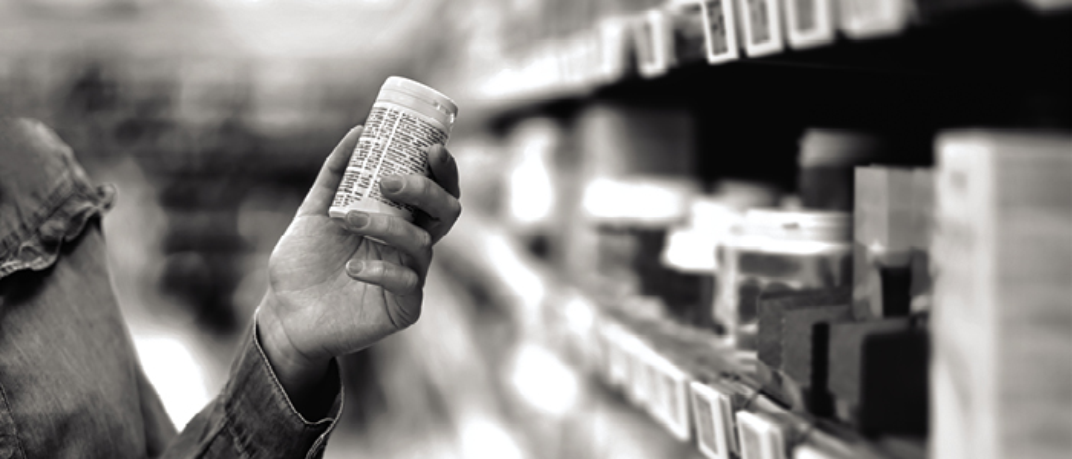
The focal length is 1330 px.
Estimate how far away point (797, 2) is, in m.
0.604
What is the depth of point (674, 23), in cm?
78.5
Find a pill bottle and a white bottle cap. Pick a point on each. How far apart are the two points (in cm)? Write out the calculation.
Pill bottle: pixel (394, 146), depth ≈ 70.1 cm
White bottle cap: pixel (420, 94), depth ≈ 70.8 cm
Offset across the image ≈ 3.1 cm
Depth offset = 70.8 − 70.1 = 0.7 cm
Straight-line distance = √(offset across the image² + depth offset²) = √(3.1² + 0.7²) = 3.2 cm
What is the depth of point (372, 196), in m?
0.697
